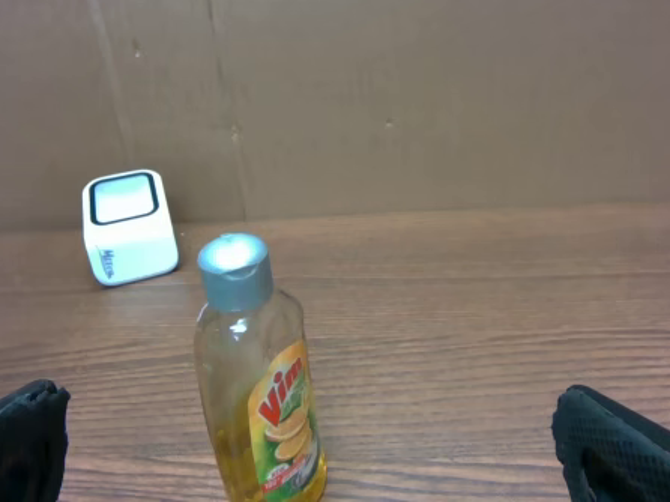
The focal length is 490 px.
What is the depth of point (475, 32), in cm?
53.4
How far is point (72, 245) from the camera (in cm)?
63.8
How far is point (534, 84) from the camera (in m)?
0.552
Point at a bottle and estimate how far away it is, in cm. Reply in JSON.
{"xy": [248, 335], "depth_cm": 21.5}
